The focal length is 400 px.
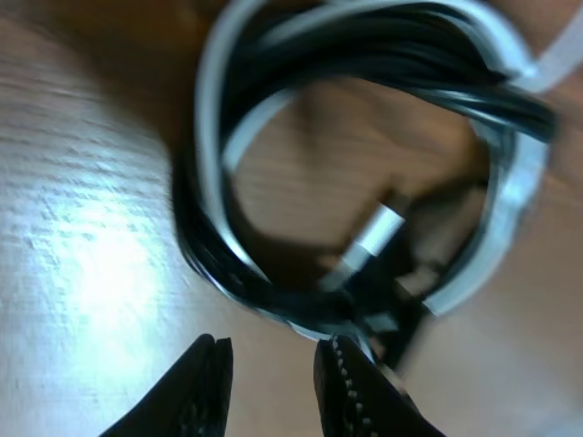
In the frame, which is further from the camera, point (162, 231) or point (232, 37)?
point (162, 231)

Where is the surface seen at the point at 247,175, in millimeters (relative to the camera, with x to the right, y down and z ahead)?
(-13, -13, 117)

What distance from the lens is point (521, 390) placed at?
0.27m

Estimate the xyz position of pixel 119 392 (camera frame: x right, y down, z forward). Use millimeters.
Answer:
(-66, 67, 148)

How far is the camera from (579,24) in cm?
12.8

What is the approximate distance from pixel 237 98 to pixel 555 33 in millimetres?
105

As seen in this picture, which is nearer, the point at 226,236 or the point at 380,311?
the point at 226,236

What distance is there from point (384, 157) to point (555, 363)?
0.752 ft

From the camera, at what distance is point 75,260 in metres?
0.11

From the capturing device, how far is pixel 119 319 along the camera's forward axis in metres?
0.13

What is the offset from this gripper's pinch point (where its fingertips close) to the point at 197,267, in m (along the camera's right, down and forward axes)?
(-0.026, -0.018, 0.031)

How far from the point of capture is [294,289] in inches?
5.82

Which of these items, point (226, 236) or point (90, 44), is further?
point (226, 236)

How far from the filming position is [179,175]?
110 mm

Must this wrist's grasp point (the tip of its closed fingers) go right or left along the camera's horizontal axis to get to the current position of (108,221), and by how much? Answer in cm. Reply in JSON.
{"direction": "left", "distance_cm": 4.7}

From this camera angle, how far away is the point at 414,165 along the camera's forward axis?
13.6cm

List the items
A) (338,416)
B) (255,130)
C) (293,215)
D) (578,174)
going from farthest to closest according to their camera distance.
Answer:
(578,174) > (293,215) > (255,130) > (338,416)

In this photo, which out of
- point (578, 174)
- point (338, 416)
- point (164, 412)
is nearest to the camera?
point (164, 412)

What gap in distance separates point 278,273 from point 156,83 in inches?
2.98

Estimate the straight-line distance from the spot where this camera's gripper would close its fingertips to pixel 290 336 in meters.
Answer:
0.07

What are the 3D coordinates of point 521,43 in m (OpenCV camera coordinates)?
(0.071, -0.054, 0.124)

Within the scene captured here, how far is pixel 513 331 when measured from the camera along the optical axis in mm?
222

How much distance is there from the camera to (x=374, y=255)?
0.484 feet

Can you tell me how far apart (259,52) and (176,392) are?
0.249 feet

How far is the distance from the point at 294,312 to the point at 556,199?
0.13 m

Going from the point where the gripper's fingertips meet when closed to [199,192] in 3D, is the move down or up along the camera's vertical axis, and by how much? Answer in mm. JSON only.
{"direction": "up", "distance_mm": 41}
